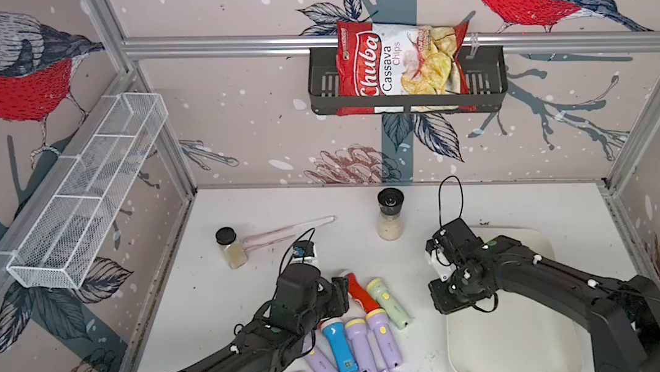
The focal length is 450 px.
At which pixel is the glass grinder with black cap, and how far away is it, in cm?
(390, 225), 108.4 cm
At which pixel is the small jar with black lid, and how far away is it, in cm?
(235, 252), 101.9 cm
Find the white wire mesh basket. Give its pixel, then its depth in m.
(97, 169), 0.836 m
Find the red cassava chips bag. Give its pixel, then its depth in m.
(373, 58), 0.884 m
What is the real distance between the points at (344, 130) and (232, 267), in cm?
44.0
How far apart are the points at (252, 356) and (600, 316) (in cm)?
42.9
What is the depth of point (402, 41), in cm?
87.5
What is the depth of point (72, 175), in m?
0.765
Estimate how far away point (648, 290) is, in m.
0.526
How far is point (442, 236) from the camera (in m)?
0.789
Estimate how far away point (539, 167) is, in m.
1.253
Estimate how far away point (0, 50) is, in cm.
67.9
